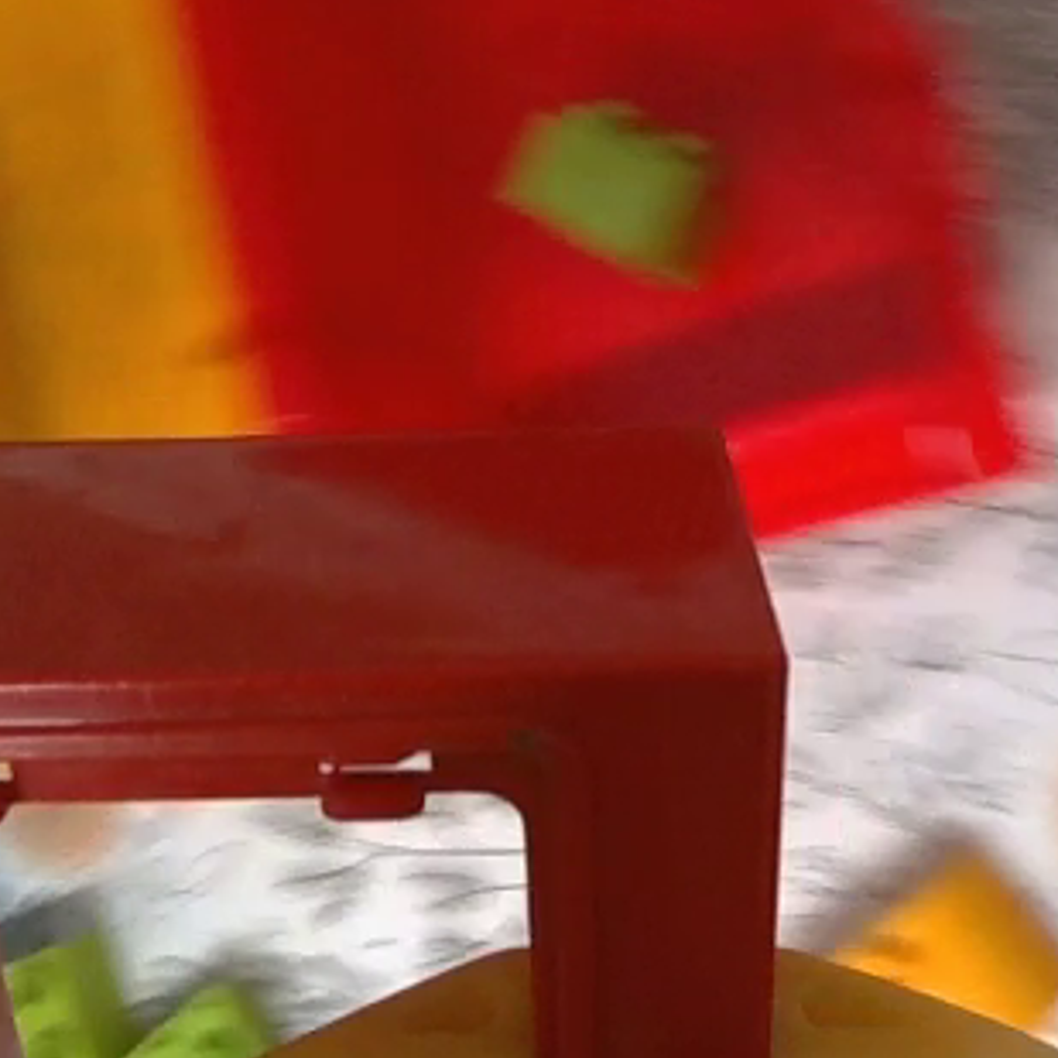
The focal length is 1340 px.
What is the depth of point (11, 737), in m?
0.061
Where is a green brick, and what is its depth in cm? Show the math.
Location: (611, 183)
Opposite edges: (589, 251), (647, 127)
Size in pixels = sqrt((647 - 589)**2 + (251 - 127)**2) = 137 px
Physical size ~ 2.6 cm
Depth = focal length * physical size / size in pixels = 1340 * 2.6 / 137 = 25.4 cm
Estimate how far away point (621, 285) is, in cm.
28.6
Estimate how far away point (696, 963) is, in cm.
6.6
